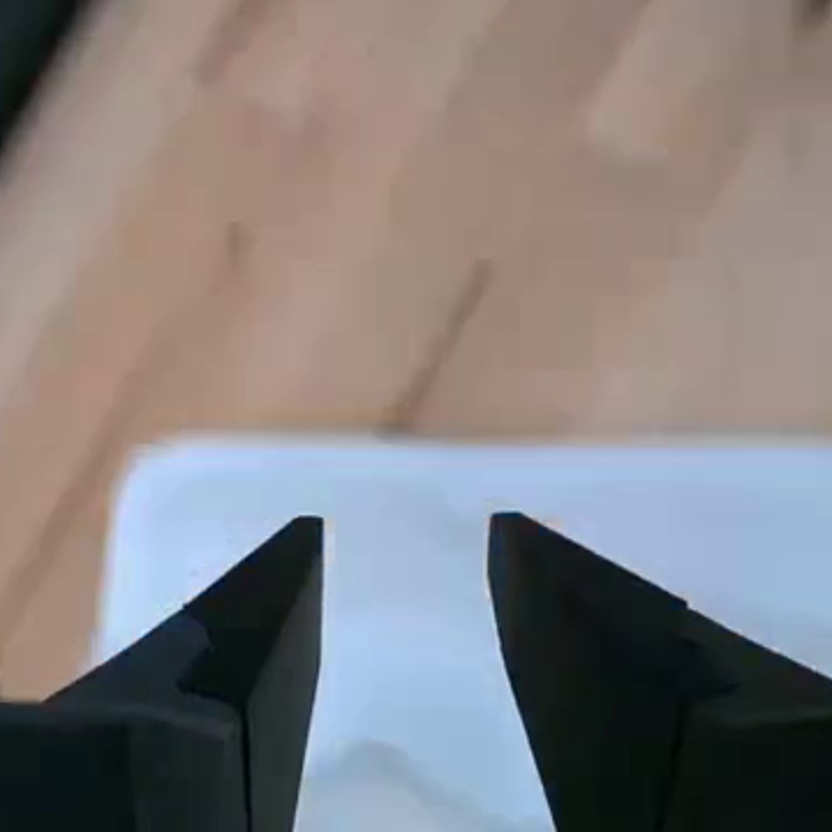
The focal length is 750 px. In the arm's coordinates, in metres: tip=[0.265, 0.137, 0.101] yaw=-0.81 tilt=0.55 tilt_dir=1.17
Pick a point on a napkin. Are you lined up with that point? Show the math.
Napkin: pixel (521, 495)
Going straight down, the gripper lands at: (470, 547)
Error right in the picture ≈ 0.014 m
Error up in the picture ≈ 0.015 m
Picture right, in the arm's axes = (cos(yaw), sin(yaw)) = (cos(-0.81), sin(-0.81)) = (0.689, -0.724)
Picture up, in the arm's axes = (-sin(yaw), cos(yaw)) = (0.724, 0.689)
Move = error right × picture right + error up × picture up = 0.014 × (0.689, -0.724) + 0.015 × (0.724, 0.689) = (0.021, 0.000) m
Goal = tip + move = (0.265, 0.137) + (0.021, 0.000) = (0.286, 0.137) m
Length of the move = √(0.021² + 0.000²) = 0.021 m
Lined up (within 0.02 m)? 0.021 ≥ 0.02, so no
